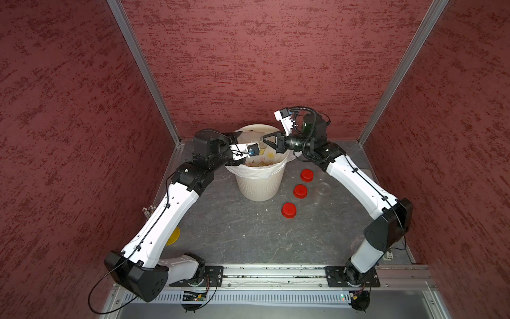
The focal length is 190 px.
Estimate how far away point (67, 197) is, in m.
0.559
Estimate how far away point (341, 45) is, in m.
0.830
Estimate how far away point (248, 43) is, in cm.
81.9
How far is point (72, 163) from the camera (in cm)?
57.3
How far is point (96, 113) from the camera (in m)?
0.654
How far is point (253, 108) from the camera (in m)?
1.078
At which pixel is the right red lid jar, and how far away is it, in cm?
(315, 191), 100.7 cm
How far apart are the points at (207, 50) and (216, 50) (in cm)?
3.9
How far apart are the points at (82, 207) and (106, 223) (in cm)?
12.3
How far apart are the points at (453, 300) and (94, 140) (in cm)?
135.7
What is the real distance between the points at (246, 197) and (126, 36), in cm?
86.5
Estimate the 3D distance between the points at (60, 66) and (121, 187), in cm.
43.9
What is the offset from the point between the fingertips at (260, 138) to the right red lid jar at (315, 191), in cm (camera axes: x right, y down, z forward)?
28.9, 24.6, 30.2
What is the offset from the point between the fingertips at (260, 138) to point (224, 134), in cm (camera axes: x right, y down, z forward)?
-11.8, -0.6, -7.7
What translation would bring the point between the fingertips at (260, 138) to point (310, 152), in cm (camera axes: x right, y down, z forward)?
15.2, 5.5, -11.6
